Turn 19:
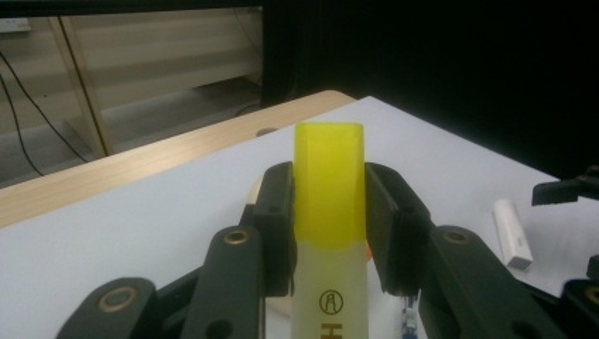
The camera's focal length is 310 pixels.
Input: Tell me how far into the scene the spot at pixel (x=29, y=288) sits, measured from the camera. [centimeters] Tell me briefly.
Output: Roughly 25.1 cm from the viewpoint.
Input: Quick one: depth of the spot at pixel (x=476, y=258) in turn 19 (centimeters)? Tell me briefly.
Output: Somewhere near 6.1 cm.
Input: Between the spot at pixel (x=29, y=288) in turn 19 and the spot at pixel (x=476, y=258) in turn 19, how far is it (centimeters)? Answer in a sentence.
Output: It comes to 33.1 cm.
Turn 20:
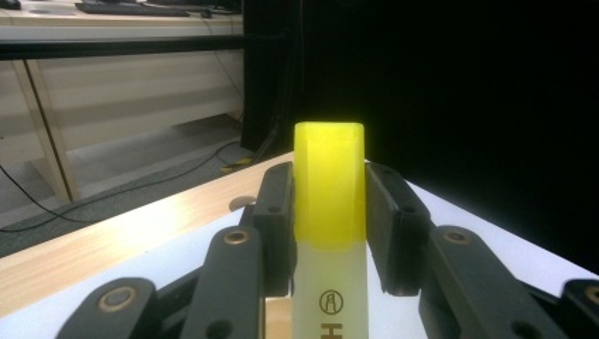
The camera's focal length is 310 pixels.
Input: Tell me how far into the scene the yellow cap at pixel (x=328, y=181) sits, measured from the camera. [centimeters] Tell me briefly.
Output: 9.4 cm from the camera.
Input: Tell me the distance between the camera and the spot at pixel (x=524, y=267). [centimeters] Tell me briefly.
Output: Maybe 38.6 cm.
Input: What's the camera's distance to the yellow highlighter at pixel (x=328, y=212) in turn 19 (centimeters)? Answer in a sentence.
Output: I'd say 9.3 cm.
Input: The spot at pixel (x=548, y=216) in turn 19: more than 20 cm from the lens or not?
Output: yes
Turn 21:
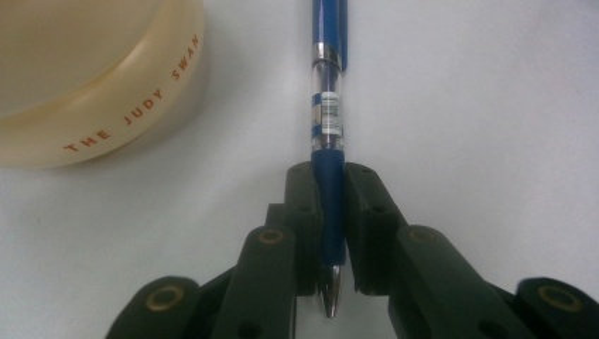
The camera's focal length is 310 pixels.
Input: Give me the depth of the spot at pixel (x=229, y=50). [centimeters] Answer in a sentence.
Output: I'd say 12.5 cm.
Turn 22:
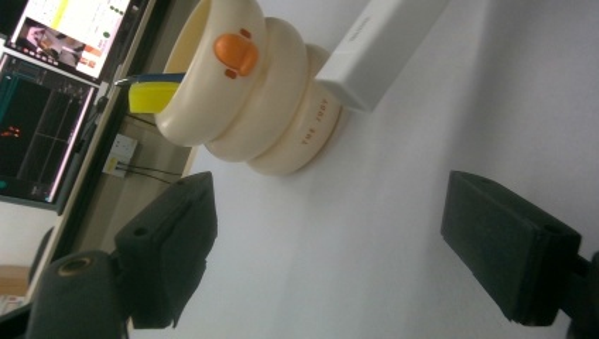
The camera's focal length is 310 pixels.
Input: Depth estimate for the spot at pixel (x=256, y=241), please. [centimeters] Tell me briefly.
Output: Close to 24.2 cm.
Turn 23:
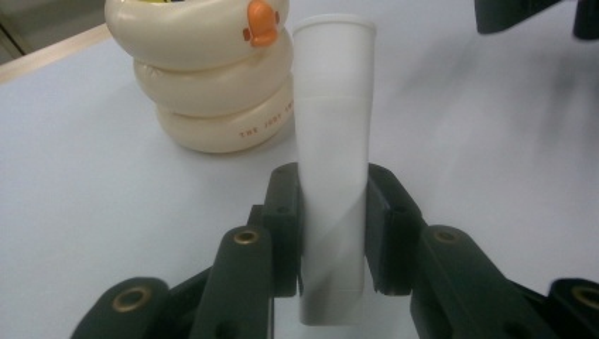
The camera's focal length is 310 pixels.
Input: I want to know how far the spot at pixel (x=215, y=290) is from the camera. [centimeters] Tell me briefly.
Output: About 5.4 cm.
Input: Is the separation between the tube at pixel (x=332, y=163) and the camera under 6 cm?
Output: no
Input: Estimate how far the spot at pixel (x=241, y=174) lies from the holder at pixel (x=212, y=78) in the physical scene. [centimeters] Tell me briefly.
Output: About 6.5 cm apart.
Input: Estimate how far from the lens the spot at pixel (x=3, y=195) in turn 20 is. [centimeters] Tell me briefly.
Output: Roughly 128.0 cm from the viewpoint.
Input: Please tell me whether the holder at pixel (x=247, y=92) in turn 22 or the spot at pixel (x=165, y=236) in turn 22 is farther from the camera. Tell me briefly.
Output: The holder at pixel (x=247, y=92) in turn 22, I'd say.
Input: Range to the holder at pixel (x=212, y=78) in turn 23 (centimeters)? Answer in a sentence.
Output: The camera is 16.6 cm from the holder at pixel (x=212, y=78) in turn 23.
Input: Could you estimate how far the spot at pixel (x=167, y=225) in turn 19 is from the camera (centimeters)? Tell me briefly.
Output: Estimated at 31.8 cm.
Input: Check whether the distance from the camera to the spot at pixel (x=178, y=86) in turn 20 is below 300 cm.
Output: yes
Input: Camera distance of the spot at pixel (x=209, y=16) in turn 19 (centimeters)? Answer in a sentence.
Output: It's roughly 149.8 cm from the lens.
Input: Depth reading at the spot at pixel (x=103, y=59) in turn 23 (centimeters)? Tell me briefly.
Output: 31.2 cm, roughly.
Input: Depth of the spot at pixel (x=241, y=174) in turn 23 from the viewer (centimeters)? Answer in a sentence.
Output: I'd estimate 20.3 cm.
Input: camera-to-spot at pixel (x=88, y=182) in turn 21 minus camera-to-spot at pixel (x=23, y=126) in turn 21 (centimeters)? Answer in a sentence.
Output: That's about 2.9 cm.
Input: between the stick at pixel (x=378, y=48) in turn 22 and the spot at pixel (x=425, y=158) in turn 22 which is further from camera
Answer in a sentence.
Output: That would be the spot at pixel (x=425, y=158) in turn 22.
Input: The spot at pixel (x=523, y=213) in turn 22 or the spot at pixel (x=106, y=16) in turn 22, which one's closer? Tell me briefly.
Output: the spot at pixel (x=523, y=213) in turn 22
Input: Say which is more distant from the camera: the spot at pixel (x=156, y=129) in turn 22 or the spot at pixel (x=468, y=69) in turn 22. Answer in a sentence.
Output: The spot at pixel (x=156, y=129) in turn 22 is further away.
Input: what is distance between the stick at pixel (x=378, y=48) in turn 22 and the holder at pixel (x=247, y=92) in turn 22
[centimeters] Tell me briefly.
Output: ~8.4 cm
